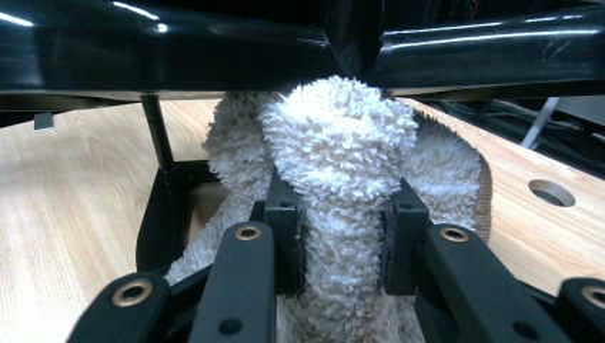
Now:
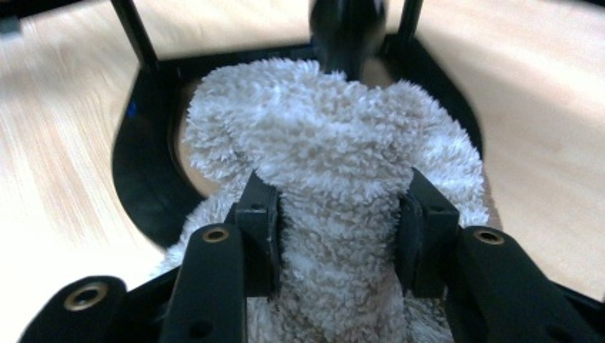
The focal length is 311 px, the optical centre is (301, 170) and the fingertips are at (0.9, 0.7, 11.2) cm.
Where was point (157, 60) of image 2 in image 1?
[173, 162]
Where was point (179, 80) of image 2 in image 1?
[189, 185]
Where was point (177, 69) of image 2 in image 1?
[189, 176]
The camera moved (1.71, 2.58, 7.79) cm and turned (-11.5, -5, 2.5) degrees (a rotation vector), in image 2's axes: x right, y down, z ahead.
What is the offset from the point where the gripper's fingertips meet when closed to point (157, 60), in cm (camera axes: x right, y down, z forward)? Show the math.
Match in image 1: (173, 162)
Lens distortion: small
With the camera's turn undone = (173, 162) rotated by (11.5, 5, -2.5) degrees = (200, 105)
Parallax in y = 105 − 60 = 45 px
Pixels from centre = 105 − 170 = -65 px
Depth = (focal length × move down − pixels from centre × move ahead) ÷ parallax = (311 × 2.58 − (-65) × 7.79) ÷ 45 = (802.38 − (-506.35)) ÷ 45 = 1308.73 ÷ 45 = 29.1 cm
Right of the camera ≈ -13.6 cm
Down from the camera ≈ -10.4 cm
From the fingertips = (right, down, depth) − fingertips = (-13.6, -10.4, 29.1) − (0.9, 0.7, 11.2) = (-14.5, -11.1, 17.9) cm
Between the fingers? no
